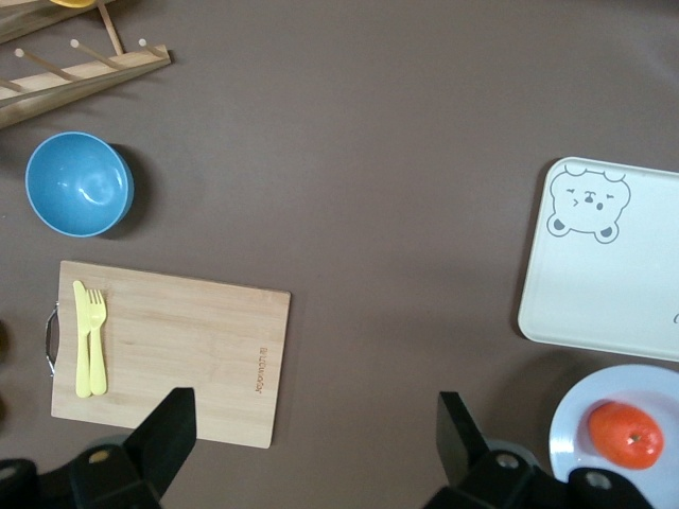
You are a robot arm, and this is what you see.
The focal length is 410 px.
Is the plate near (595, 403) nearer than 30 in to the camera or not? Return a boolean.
True
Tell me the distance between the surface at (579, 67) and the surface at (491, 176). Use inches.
Between the surface at (579, 67) and the surface at (491, 176), the distance is 7.4 in.
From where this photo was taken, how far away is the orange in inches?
The distance between the lens and the orange is 22.3 in.
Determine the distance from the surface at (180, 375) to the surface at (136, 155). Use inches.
The surface at (136, 155) lies at a distance from the surface at (180, 375) of about 12.7 in.
